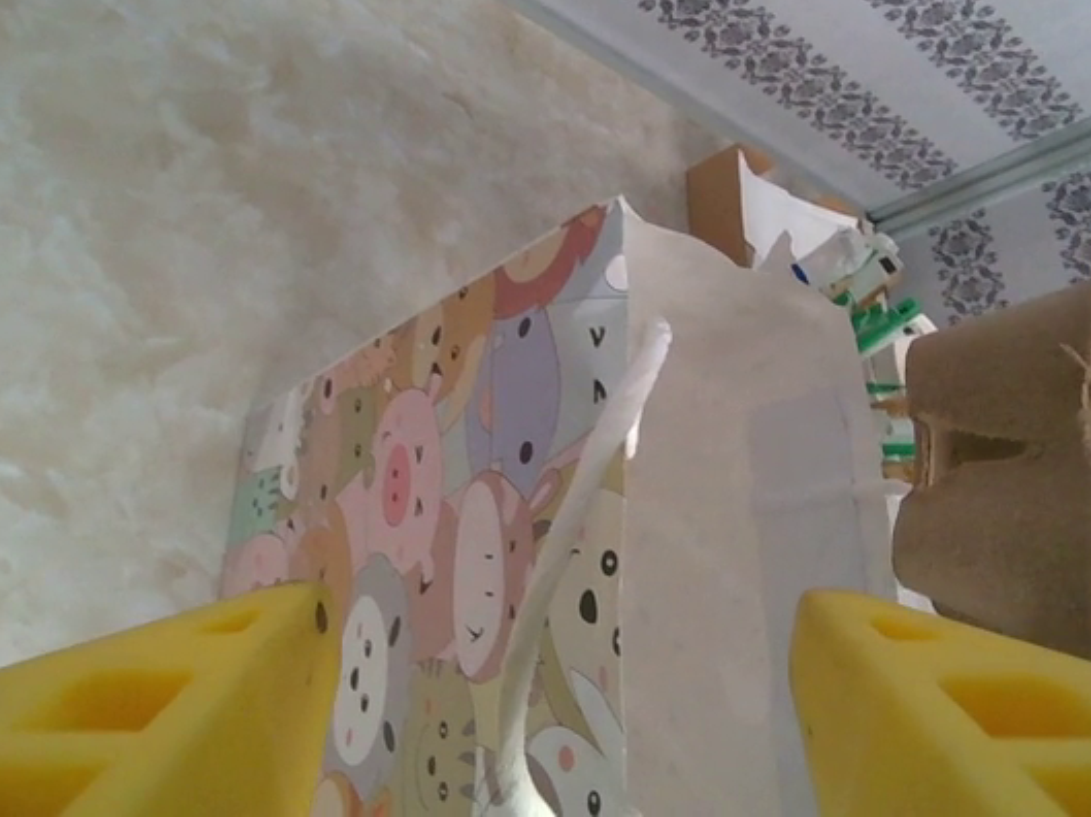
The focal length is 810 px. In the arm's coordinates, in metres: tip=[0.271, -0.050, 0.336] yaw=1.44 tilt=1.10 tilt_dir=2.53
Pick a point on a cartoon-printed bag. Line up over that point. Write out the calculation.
Cartoon-printed bag: at (405, 477)
Where the gripper would land: (5, 686)
Gap right in the image: about 0.068 m
Gap up in the image: about 0.062 m
Image right, in the arm's axes = (cos(yaw), sin(yaw)) = (cos(1.44), sin(1.44)) = (0.130, 0.991)
Image up, in the arm's axes = (-sin(yaw), cos(yaw)) = (-0.991, 0.130)
Move = gap right * image right + gap up * image up = 0.068 * (0.130, 0.991) + 0.062 * (-0.991, 0.130) = (-0.053, 0.075) m
Goal = tip + move = (0.271, -0.050) + (-0.053, 0.075) = (0.218, 0.025) m
Distance to move = sqrt((-0.053)^2 + 0.075^2) = 0.092 m
Lined up to begin with (within 0.02 m)? 0.092 >= 0.02, so no
